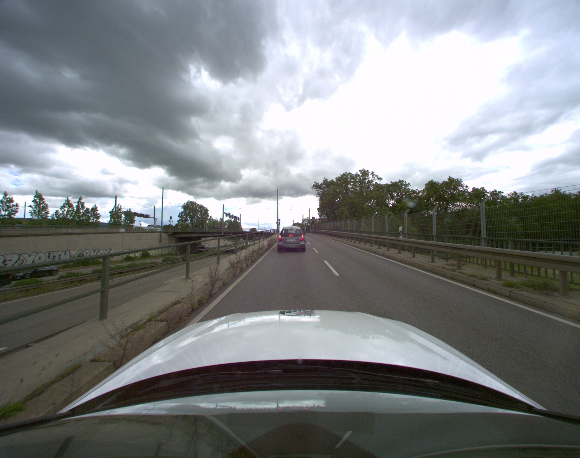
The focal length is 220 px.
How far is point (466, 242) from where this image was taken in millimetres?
7625

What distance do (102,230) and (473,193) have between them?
9865 cm

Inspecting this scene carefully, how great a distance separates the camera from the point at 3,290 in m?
14.5

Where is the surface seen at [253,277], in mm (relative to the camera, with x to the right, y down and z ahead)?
(-1282, 1548, 6810)

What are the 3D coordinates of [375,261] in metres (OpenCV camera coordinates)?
(3.60, 1.48, 9.55)

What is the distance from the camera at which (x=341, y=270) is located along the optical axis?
7.67 meters

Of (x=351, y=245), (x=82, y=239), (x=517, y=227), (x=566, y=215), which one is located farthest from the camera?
(x=82, y=239)

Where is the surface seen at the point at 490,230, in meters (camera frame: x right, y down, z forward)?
(6.13, 0.07, 6.78)

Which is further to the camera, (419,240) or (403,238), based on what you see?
(403,238)

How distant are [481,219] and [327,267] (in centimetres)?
528

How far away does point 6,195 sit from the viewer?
39806mm

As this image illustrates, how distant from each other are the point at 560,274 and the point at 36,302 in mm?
25014

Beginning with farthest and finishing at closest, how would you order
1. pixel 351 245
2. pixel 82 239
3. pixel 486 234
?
pixel 82 239 → pixel 351 245 → pixel 486 234

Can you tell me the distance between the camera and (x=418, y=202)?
62.2 meters

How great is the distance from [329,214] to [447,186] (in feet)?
129

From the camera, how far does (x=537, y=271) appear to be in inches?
204

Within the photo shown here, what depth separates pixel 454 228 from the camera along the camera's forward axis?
837 cm

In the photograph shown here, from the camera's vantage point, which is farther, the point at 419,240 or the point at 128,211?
the point at 128,211

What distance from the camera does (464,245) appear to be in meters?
6.56

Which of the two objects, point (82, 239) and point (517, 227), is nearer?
point (517, 227)

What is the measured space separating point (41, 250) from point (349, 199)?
4648 cm

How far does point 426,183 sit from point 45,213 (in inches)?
3708

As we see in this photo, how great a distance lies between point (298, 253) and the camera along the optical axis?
12853mm
